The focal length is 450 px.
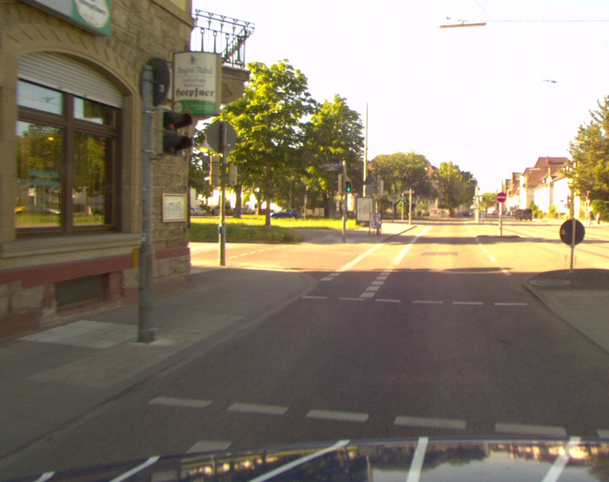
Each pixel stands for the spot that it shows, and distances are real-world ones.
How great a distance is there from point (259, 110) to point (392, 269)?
1610 centimetres

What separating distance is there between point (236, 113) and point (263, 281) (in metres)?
15.5

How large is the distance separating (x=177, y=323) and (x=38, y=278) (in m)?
1.78

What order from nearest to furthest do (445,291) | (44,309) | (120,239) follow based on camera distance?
(44,309)
(120,239)
(445,291)

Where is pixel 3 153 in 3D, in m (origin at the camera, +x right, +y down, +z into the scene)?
(-3.27, -1.04, 6.26)

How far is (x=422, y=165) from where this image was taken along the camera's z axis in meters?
62.3

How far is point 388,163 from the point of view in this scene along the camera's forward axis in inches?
2436

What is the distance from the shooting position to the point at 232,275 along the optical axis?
12049 mm

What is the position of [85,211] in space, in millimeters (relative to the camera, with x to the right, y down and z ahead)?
(-3103, -489, 7948)

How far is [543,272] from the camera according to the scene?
406 inches

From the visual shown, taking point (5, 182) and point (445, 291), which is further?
point (445, 291)

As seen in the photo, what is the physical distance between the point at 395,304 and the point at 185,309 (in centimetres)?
350

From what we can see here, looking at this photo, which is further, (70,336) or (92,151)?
(92,151)

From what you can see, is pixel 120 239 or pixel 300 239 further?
pixel 300 239

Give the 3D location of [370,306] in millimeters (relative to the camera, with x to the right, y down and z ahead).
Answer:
(1257, 1160, 7970)

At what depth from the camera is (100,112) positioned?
318 inches

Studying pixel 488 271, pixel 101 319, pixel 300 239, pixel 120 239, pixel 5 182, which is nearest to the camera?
pixel 5 182

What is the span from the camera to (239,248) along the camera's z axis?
20176 millimetres

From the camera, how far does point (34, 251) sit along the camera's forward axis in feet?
22.6

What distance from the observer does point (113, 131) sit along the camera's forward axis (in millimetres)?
7983

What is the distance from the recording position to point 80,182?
7984 mm

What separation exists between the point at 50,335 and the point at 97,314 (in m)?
0.81

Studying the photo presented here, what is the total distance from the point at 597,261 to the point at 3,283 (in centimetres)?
1302
